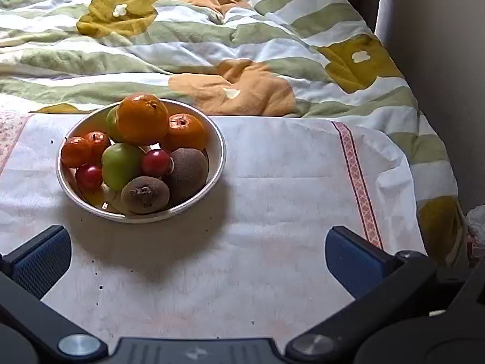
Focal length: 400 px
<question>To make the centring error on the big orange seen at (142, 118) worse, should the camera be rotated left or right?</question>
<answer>right</answer>
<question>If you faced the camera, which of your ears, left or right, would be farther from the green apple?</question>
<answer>left</answer>
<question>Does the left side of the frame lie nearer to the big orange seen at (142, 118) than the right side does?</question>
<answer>yes</answer>
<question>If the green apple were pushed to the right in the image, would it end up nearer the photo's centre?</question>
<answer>yes</answer>
